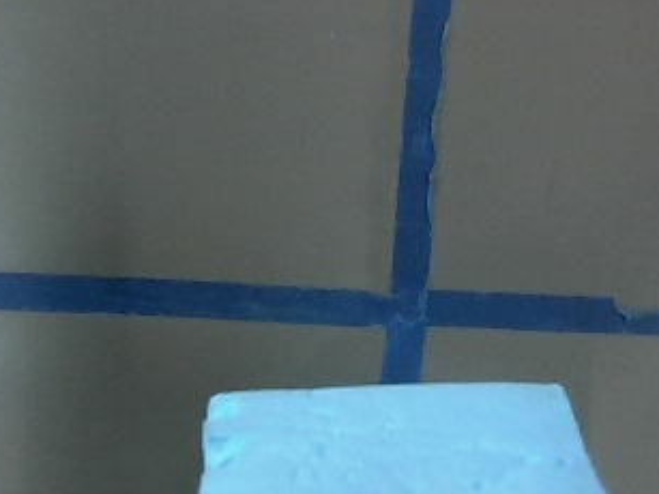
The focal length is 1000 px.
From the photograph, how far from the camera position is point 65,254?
0.839 ft

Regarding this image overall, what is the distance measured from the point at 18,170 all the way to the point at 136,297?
0.044 meters

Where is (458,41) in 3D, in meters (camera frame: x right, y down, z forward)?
(0.033, -0.052, 0.251)

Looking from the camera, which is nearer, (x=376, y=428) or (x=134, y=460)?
(x=376, y=428)

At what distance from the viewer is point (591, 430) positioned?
0.269 m

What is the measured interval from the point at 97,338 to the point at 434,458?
0.450ft

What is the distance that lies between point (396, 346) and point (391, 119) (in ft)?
0.196

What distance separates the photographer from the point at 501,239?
10.22 inches

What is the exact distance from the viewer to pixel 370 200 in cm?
25.7

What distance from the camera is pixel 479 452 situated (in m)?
0.146

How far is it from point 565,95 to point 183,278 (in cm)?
10.9

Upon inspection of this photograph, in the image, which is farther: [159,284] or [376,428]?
[159,284]

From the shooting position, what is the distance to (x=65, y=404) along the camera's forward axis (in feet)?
0.860

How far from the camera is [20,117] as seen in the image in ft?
0.820

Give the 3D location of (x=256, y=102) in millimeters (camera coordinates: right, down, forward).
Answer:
(-19, -37, 252)

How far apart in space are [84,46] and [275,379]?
9.8 cm

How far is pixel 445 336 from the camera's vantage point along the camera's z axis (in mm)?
263

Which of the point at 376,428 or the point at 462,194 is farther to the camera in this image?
the point at 462,194

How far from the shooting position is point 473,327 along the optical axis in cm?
26.3

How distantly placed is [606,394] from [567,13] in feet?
0.329

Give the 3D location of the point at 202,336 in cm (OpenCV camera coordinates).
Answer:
(-3.3, 2.3, 26.1)
